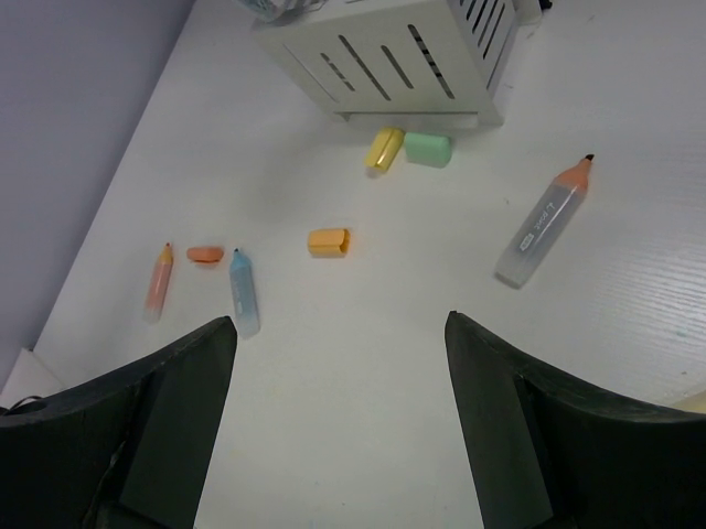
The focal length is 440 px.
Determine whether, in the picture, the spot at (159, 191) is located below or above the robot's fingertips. Above.
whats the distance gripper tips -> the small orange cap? About 38.2 cm.
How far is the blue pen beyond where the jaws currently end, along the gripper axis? About 18.6 cm.
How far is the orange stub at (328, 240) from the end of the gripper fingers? About 25.2 cm.
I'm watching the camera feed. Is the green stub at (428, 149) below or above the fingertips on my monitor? Above.
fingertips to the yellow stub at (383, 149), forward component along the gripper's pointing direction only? About 25.6 cm.
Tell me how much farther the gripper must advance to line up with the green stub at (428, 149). About 23.0 cm.
